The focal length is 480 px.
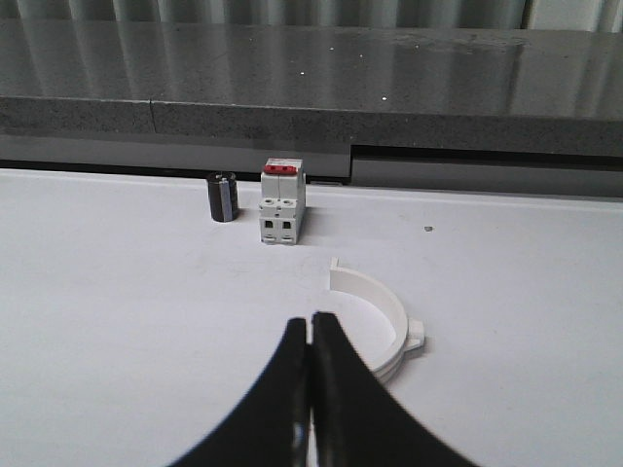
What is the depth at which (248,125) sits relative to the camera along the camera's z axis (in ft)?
1.776

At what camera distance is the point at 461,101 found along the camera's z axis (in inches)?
21.32

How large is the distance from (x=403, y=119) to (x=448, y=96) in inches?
3.41

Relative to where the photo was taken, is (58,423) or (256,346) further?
(256,346)

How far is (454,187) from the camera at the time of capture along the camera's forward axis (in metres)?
0.562

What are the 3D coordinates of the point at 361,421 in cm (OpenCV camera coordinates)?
(0.8, 2.9, 7.1)

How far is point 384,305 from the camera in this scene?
377 millimetres

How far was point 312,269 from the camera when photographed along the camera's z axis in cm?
42.9

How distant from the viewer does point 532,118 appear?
494 mm

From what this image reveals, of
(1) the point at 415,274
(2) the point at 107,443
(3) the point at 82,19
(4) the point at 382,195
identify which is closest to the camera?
(2) the point at 107,443

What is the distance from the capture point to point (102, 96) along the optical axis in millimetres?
560

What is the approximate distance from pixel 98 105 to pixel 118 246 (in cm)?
19.0

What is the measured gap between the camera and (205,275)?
422mm

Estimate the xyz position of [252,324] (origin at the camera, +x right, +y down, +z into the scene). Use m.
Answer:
(-0.043, 0.079, 0.369)

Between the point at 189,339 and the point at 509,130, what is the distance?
0.378m

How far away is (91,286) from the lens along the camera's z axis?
411mm

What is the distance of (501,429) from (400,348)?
0.074m

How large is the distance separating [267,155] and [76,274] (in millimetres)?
248

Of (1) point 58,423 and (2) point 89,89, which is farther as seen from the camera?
(2) point 89,89

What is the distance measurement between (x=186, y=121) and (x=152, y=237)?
5.91 inches

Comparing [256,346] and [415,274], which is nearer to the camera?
[256,346]

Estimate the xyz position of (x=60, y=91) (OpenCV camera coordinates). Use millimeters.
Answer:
(-297, -157, 581)

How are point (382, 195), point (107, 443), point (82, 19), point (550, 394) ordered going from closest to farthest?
point (107, 443)
point (550, 394)
point (382, 195)
point (82, 19)
